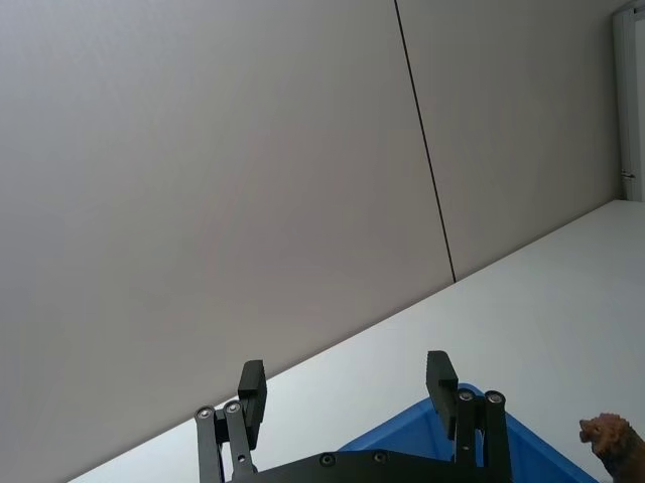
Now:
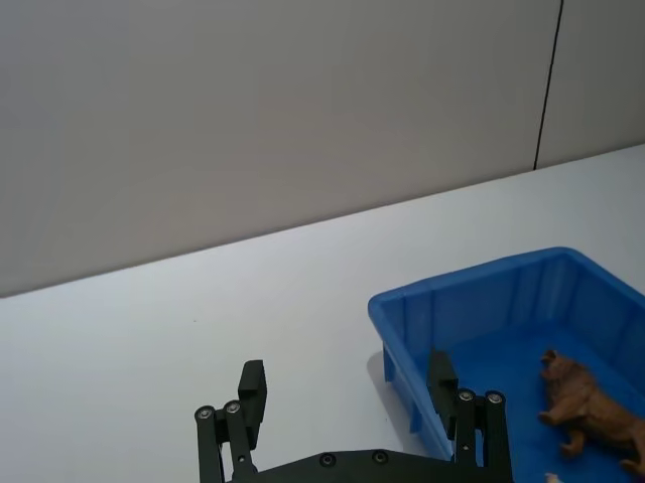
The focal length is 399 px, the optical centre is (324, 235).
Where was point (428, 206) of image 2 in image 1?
[367, 341]
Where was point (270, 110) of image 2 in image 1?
[204, 296]
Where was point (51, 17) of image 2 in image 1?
[3, 273]
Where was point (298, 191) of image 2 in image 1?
[245, 357]
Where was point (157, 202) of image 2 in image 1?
[113, 401]
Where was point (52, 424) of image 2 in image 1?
out of view
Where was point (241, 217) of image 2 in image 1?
[196, 394]
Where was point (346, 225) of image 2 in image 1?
[295, 378]
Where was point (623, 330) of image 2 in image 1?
[519, 458]
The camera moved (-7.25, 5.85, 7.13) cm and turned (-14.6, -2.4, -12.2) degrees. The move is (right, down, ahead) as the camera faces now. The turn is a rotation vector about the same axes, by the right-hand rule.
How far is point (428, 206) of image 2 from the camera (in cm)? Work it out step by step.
Same point in image 1: (367, 341)
Lens distortion: small
With the camera's turn undone = (367, 341) rotated by (14.6, 2.4, 12.2) degrees = (370, 246)
Shift in x = 370 − 428 = -58 px
Pixels from centre = 370 − 324 = 46 px
Depth = (focal length × move right − pixels from centre × move ahead) / shift = (399 × (-7.25) − 46 × 7.13) / (-58) = (-2892.75 − 327.98) / (-58) = -3220.73 / (-58) = 55.5 cm
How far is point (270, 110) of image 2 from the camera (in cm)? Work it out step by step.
Same point in image 1: (204, 296)
Lens distortion: small
With the camera's turn undone = (204, 296) rotated by (14.6, 2.4, 12.2) degrees = (223, 170)
Shift in y = 170 − 110 = 60 px
Pixels from centre = 170 − 235 = -65 px
Depth = (focal length × move down − pixels from centre × move ahead) / shift = (399 × 5.85 − (-65) × 7.13) / 60 = (2334.15 − (-463.45)) / 60 = 2797.6 / 60 = 46.6 cm
